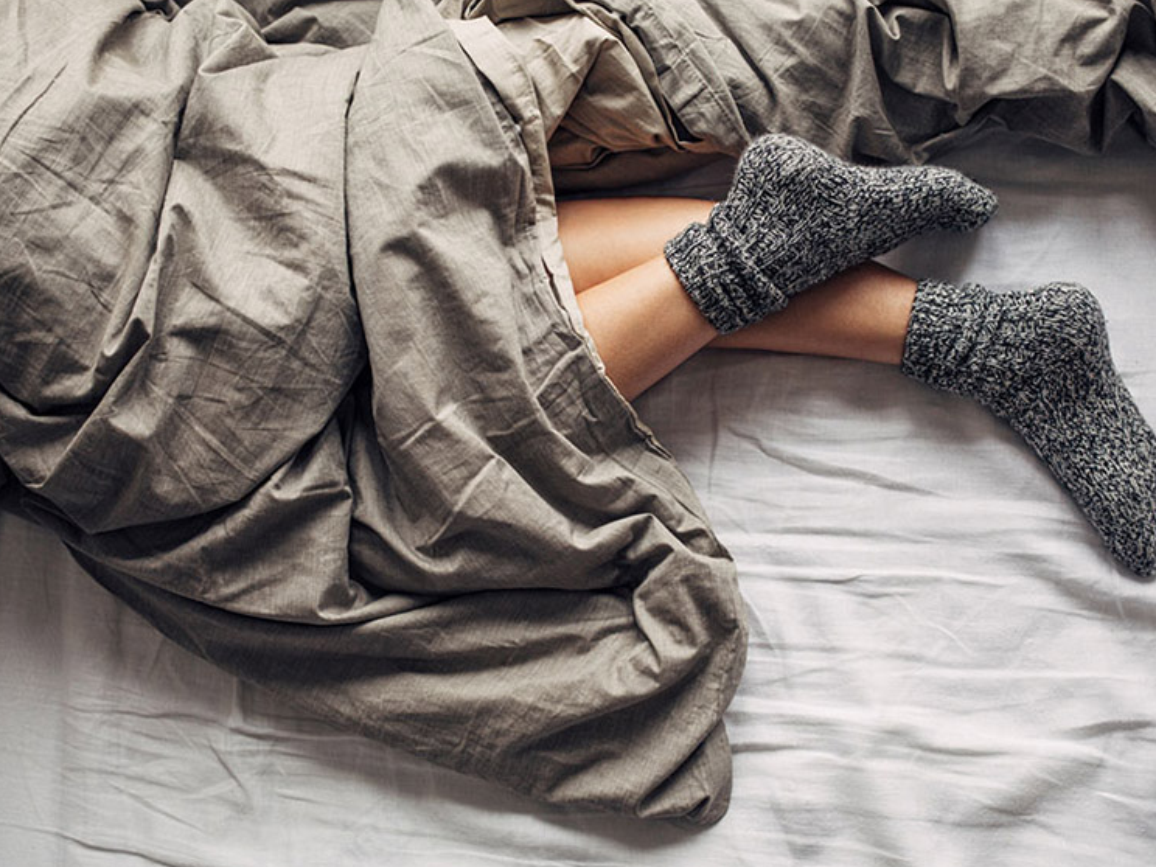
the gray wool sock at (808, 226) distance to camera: 1.3 m.
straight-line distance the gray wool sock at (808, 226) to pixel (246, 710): 0.6 m.
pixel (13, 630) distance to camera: 1.4 m.
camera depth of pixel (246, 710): 1.3 m.
